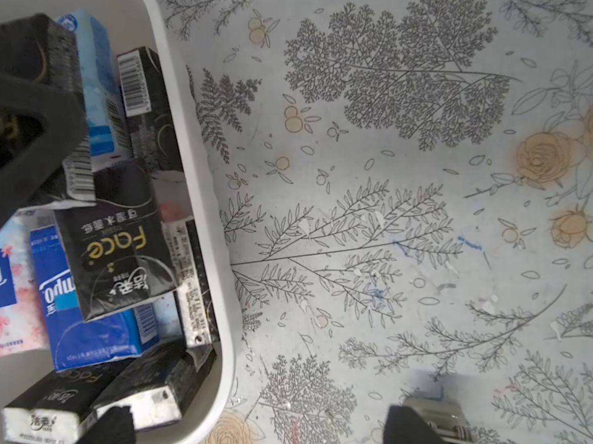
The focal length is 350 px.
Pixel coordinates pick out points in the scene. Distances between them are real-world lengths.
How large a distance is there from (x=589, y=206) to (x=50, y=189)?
0.877ft

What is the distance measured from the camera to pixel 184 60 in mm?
230

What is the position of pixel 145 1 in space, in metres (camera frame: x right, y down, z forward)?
(-0.074, -0.100, 0.164)

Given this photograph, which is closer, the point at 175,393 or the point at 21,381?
the point at 175,393

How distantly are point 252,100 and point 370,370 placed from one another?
0.175m

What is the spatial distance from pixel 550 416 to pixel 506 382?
1.08 inches

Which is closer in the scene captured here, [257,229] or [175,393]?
[175,393]

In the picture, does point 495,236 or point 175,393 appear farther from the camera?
point 495,236

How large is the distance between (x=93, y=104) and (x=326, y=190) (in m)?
0.138

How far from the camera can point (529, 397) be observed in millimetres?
212

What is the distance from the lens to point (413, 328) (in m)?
0.217

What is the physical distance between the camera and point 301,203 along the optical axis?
0.732 feet

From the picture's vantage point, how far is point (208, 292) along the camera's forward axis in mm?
178

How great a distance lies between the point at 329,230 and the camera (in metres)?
0.221

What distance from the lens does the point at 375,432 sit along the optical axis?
21.8cm

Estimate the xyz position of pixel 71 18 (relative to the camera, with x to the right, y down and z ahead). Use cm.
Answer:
(-11.7, -9.8, 16.9)

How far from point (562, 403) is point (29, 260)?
0.999ft

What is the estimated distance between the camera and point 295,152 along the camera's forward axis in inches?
8.80

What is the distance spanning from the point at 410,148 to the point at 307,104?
0.220 feet

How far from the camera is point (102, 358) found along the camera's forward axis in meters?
0.170

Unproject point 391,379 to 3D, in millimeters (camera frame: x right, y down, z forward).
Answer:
(56, 89, 218)
